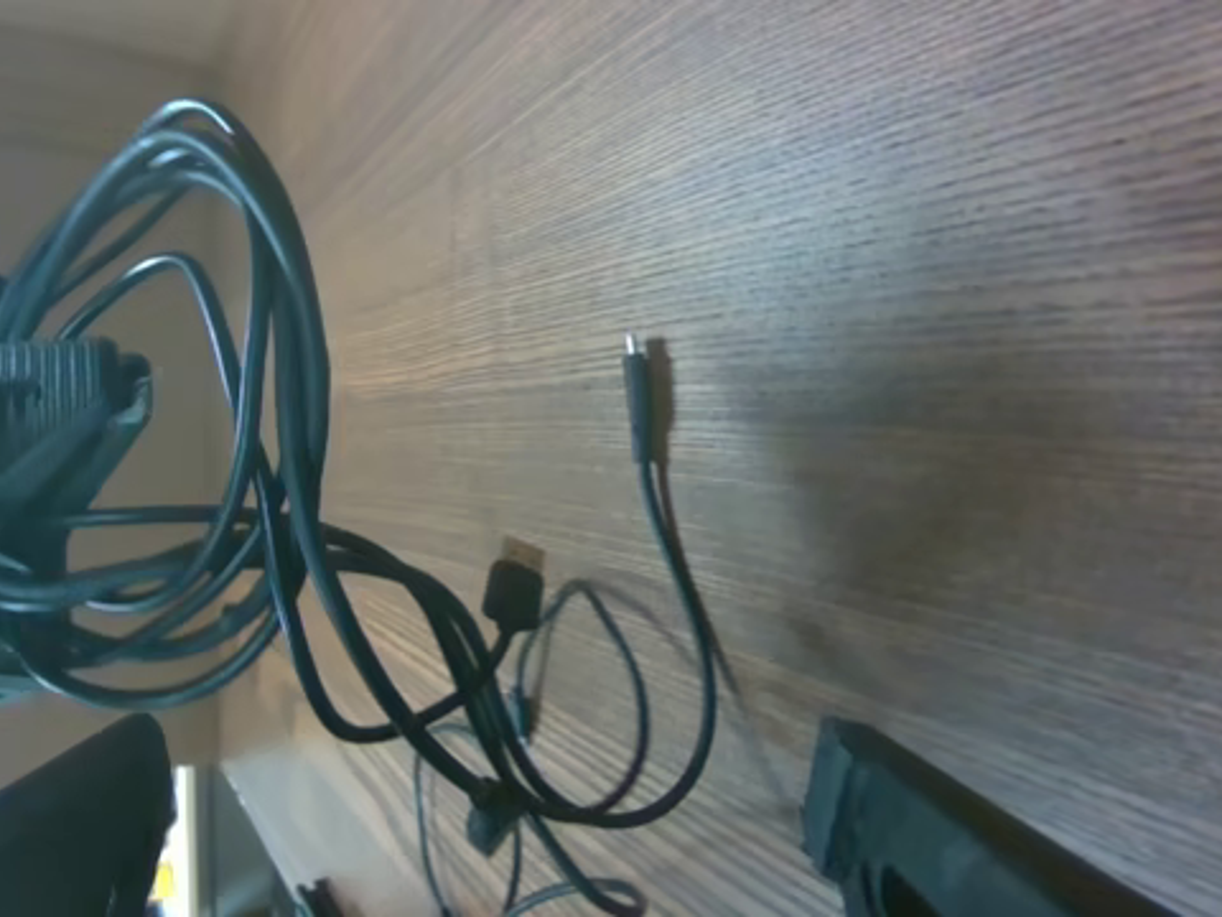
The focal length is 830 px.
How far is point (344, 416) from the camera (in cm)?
52.5
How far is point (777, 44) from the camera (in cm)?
21.4
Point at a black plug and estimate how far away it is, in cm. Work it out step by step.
Location: (512, 602)
Edges: (506, 629), (527, 545)
Size in the image = sqrt((527 - 506)^2 + (629 - 545)^2) = 87 px
Physical size ≈ 3.5 cm
Distance = focal length * physical size / size in the image = 830 * 3.5 / 87 = 33.4 cm
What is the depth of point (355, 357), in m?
0.508
